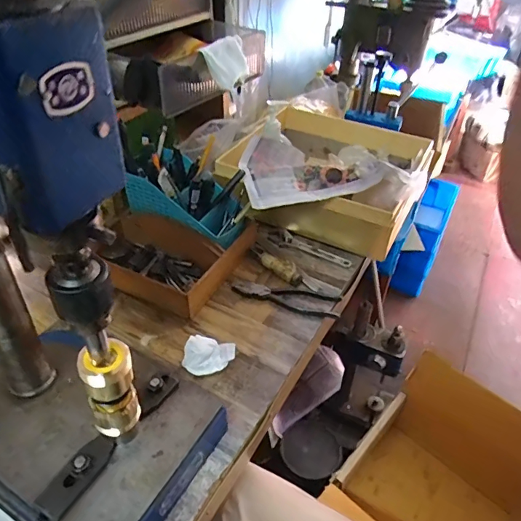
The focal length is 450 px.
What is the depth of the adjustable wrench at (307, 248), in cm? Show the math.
Opposite edges: (268, 233), (351, 261)
Physical size across the line of sight ≈ 14.3 cm
Apparent size = √((351 - 268)² + (261 - 233)²) = 88 px
Depth = focal length · physical size / apparent size = 450 · 14.3 / 88 = 73.1 cm
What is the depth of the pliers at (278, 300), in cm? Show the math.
Opposite edges: (231, 285), (336, 302)
Physical size across the line of sight ≈ 15.4 cm
Apparent size = √((336 - 231)² + (302 - 285)²) = 106 px
Depth = focal length · physical size / apparent size = 450 · 15.4 / 106 = 65.4 cm
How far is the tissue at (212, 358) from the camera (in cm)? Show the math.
Opposite edges: (183, 354), (235, 354)
Physical size across the line of sight ≈ 6.5 cm
Apparent size = 235 - 183 = 52 px
Depth = focal length · physical size / apparent size = 450 · 6.5 / 52 = 56.2 cm
